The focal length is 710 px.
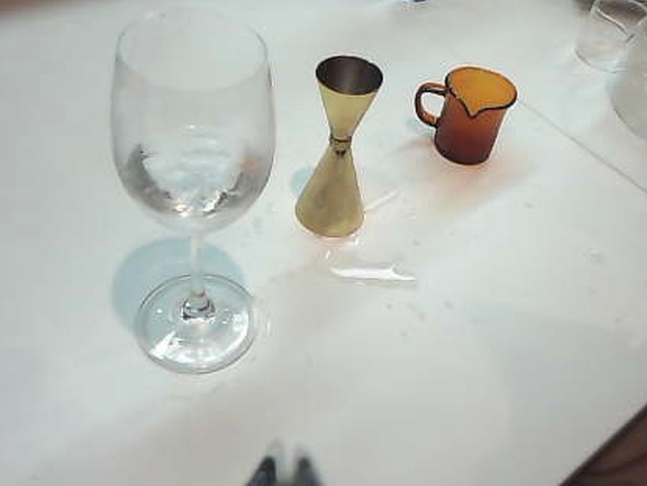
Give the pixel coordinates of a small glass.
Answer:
[611, 30]

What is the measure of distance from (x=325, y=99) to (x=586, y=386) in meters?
0.246

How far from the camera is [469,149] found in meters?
0.571

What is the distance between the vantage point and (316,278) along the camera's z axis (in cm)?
48.6

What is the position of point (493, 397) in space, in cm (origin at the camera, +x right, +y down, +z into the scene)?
(10.4, 9.5, 43.9)

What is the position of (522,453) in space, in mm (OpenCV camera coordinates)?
(116, 122, 416)

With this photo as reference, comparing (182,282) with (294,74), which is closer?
(182,282)

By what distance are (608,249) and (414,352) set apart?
191 millimetres

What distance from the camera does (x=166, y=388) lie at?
421 mm

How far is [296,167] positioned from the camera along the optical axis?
1.830ft

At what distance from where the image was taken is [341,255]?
1.648 ft

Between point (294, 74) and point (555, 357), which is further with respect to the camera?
point (294, 74)

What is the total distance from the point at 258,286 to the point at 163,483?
13.9 cm

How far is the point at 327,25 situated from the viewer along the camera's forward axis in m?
0.705

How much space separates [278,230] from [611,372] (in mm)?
244

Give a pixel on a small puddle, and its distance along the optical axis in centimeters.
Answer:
[374,271], 49.7 centimeters

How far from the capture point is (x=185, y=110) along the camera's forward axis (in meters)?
0.302

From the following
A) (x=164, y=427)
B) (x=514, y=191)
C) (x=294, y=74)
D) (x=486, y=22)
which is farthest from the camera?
(x=486, y=22)

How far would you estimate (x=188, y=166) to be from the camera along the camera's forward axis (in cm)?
31.8
